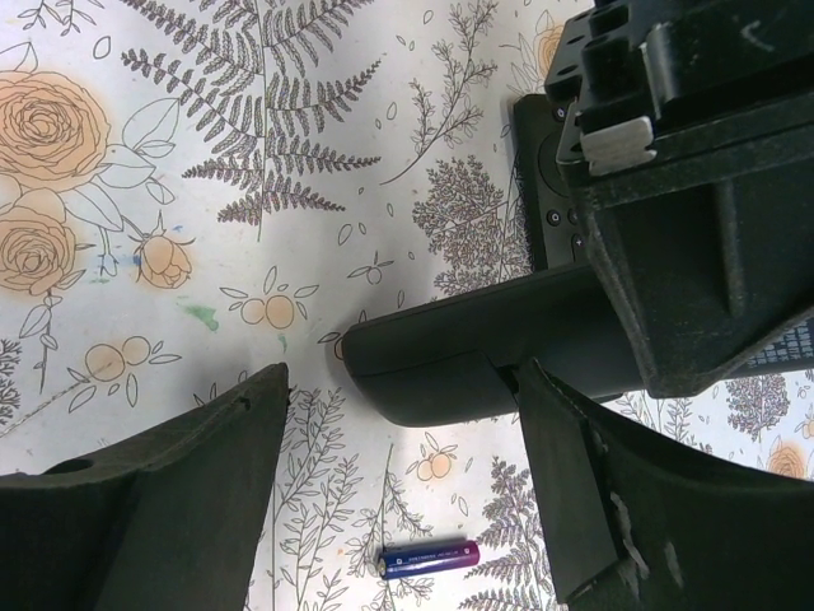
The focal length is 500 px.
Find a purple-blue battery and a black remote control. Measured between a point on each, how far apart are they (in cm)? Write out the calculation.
Purple-blue battery: pixel (400, 563), depth ≈ 19.5 cm
Black remote control: pixel (557, 245), depth ≈ 23.3 cm
Offset in the image plane ≈ 14.9 cm
Depth offset = 23.3 - 19.5 = 3.8 cm
Total distance = sqrt(offset in the image plane^2 + depth offset^2) = sqrt(14.9^2 + 3.8^2) = 15.4 cm
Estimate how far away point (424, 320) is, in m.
0.16
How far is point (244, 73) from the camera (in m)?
0.19
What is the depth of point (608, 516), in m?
0.08
